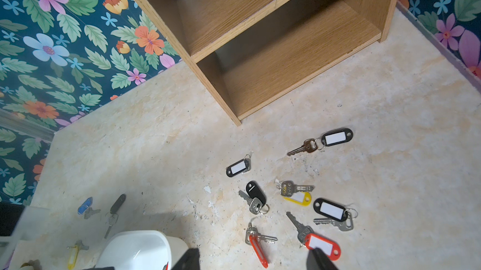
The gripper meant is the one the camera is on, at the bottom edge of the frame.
**What is the Euclidean distance from the gripper fingertips to the black tag at (329,209)? Tell me briefly.**
218 millimetres from the fingertips.

**To center the gripper on the key at (308,146), go left or right? Tell me briefly.**
Right, as far as I can tell.

**Depth of the key at (308,146) from the viewer? Tell me briefly.**
Approximately 324 millimetres.

